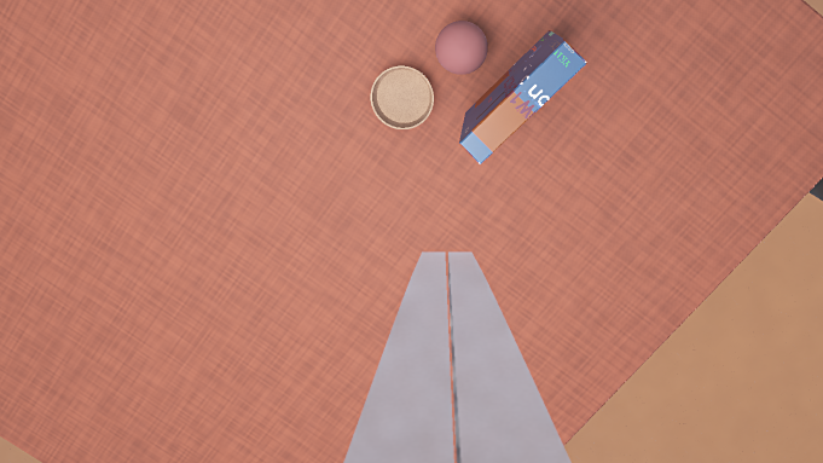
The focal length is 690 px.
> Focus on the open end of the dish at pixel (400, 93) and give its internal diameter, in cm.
Roughly 5.1 cm.
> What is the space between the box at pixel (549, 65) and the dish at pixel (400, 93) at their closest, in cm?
Roughly 2.8 cm.
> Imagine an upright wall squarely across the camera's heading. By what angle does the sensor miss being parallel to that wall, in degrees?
Roughly 70 degrees.
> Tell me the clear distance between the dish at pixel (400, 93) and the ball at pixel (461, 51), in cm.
Roughly 1.9 cm.
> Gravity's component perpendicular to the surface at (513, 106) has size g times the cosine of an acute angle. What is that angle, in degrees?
Roughly 0 degrees.
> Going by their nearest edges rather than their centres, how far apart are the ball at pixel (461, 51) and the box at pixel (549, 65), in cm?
Roughly 2.0 cm.
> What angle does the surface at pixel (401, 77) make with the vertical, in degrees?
Roughly 90 degrees.
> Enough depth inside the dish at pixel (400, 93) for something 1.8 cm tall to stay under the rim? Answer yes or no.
No.
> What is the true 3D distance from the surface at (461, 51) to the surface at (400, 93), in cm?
Roughly 7.7 cm.
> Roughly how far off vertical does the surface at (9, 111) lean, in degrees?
Roughly 90 degrees.
